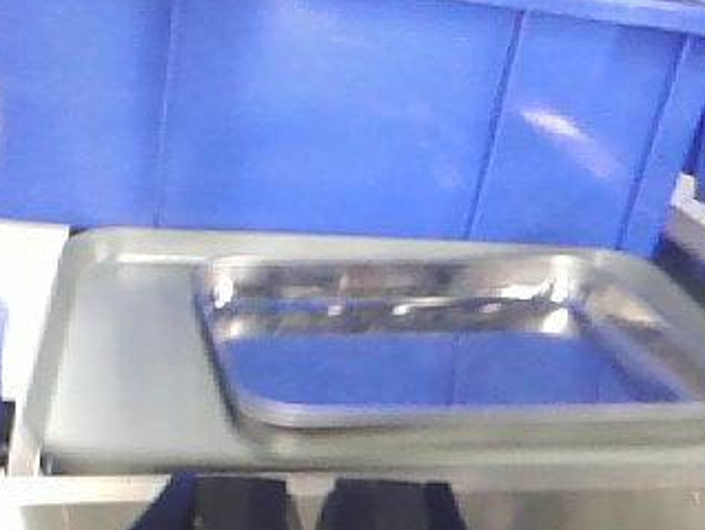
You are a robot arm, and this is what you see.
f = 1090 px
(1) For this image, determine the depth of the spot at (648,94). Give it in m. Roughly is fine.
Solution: 0.67 meters
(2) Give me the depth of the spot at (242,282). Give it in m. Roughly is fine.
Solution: 0.57 meters
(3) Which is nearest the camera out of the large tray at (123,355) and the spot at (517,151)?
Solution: the large tray at (123,355)
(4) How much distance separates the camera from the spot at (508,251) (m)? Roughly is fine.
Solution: 0.66 meters
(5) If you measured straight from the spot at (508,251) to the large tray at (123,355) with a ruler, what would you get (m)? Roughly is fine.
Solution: 0.26 meters
